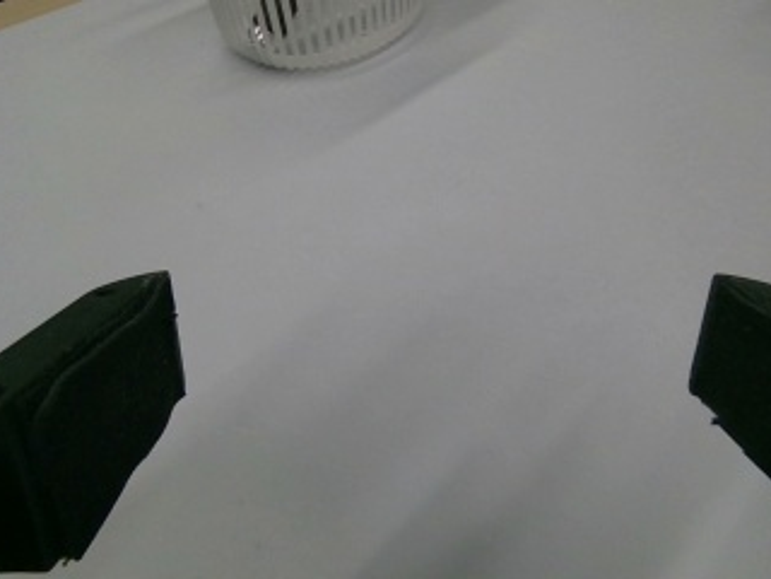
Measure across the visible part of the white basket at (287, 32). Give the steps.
True size ≈ 9.7 cm
Opposite edges: (222, 34), (401, 34)
Size in pixels = 401 − 222 = 179 px
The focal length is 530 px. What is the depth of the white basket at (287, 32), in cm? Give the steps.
Distance = focal length × true size ÷ size in pixels = 530 × 9.7 ÷ 179 = 28.7 cm
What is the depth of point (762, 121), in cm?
24.9
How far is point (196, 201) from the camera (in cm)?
22.3
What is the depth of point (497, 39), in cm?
29.8
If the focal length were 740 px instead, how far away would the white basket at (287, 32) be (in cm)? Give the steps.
Distance = focal length × true size ÷ size in pixels = 740 × 9.7 ÷ 179 = 40.1 cm
